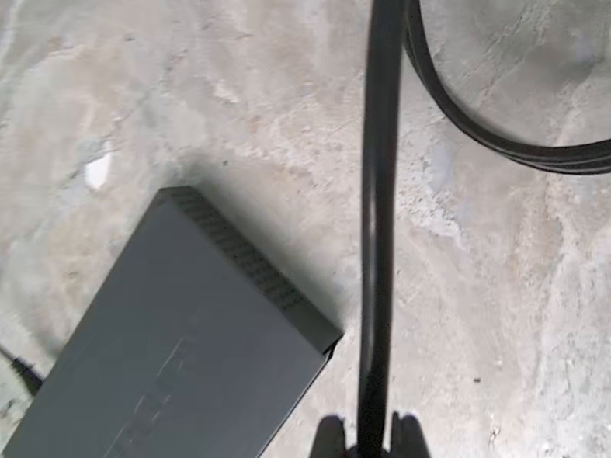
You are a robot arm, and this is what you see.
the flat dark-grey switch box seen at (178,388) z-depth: 248 mm
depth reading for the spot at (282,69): 238 mm
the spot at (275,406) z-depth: 228 mm
